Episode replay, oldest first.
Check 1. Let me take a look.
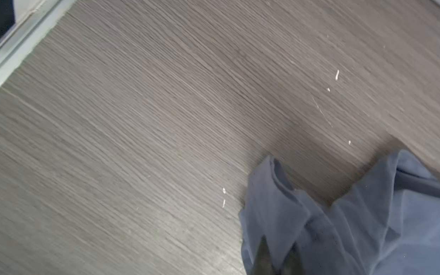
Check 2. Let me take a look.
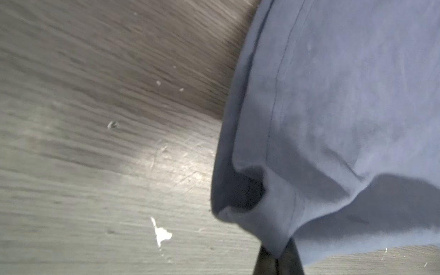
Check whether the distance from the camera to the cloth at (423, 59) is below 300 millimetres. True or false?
true
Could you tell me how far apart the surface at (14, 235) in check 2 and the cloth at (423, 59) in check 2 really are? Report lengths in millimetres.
About 262 millimetres.
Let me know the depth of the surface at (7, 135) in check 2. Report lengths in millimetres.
Close to 116 millimetres.
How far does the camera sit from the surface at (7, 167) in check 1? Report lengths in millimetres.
Roughly 255 millimetres.
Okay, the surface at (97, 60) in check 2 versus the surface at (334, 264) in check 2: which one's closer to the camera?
The surface at (97, 60) in check 2 is closest.
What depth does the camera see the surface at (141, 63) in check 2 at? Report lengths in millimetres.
About 119 millimetres from the camera.
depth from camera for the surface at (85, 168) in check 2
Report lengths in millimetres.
The depth is 129 millimetres.
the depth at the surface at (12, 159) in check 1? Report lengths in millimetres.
Somewhere near 255 millimetres.
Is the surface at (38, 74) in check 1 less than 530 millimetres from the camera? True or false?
true
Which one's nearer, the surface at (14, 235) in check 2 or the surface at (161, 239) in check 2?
The closer one is the surface at (14, 235) in check 2.
